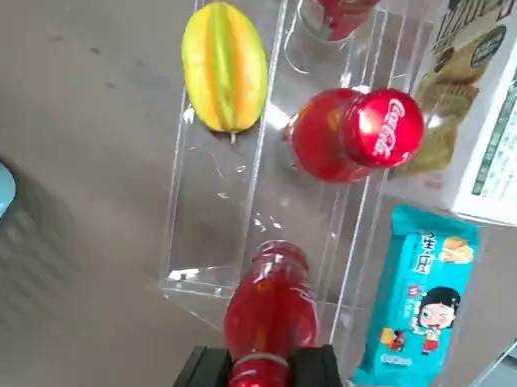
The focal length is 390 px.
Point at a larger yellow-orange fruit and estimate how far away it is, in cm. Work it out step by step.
Position in the image: (221, 49)
Endpoints: (184, 73), (266, 62)
Span in the image = sqrt((266 - 184)**2 + (73 - 62)**2) = 83 px
Actual span ~ 6.9 cm
Distance from the camera = focal length * actual span / span in the image = 390 * 6.9 / 83 = 32.4 cm
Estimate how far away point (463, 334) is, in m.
0.454
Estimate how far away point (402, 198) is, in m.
0.216
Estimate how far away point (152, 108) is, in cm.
37.1
